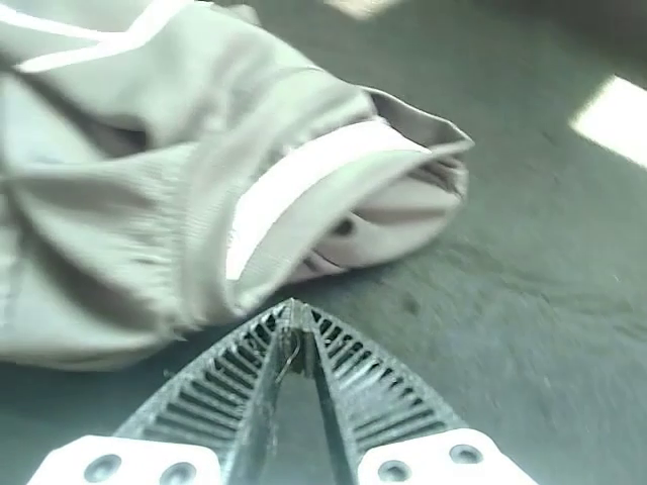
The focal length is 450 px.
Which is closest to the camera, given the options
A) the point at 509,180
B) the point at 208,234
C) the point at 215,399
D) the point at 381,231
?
the point at 215,399

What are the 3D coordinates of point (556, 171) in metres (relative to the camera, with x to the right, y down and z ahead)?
(0.119, -0.038, 0.245)

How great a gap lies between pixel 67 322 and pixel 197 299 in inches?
1.35

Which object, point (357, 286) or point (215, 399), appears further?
point (357, 286)

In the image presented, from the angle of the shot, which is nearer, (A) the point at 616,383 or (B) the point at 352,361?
(B) the point at 352,361

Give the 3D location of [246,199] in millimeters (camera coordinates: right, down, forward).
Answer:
(-27, -13, 137)

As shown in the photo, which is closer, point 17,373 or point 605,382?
point 17,373

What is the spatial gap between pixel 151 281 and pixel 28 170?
4.2 centimetres

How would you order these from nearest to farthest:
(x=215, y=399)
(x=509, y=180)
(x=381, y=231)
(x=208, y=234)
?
(x=215, y=399)
(x=208, y=234)
(x=381, y=231)
(x=509, y=180)

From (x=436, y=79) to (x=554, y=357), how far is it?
0.495 feet

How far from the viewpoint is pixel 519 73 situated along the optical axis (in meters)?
0.268

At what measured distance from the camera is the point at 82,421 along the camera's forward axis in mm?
140

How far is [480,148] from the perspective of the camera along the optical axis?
23.5 cm

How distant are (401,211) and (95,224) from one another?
105 mm

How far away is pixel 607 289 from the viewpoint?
8.81 inches

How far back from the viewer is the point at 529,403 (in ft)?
0.616

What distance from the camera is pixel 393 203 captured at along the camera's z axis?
0.172 m

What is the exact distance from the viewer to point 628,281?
230 millimetres

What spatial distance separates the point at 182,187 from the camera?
12.2 cm

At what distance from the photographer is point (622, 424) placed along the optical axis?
0.197 meters

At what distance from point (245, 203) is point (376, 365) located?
63mm

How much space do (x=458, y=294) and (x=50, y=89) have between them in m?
0.164

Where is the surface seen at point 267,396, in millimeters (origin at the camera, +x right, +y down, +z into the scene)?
(-15, 35, 104)
